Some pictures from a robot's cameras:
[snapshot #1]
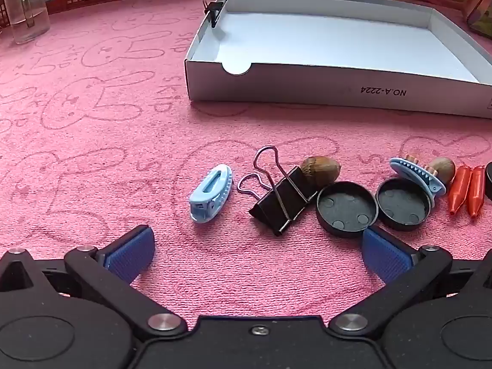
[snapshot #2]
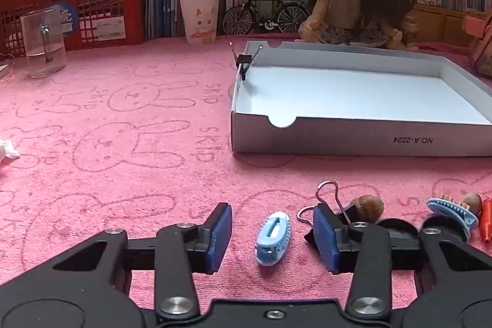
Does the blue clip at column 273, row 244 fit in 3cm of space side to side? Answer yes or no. yes
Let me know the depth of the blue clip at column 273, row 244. About 16.1cm.
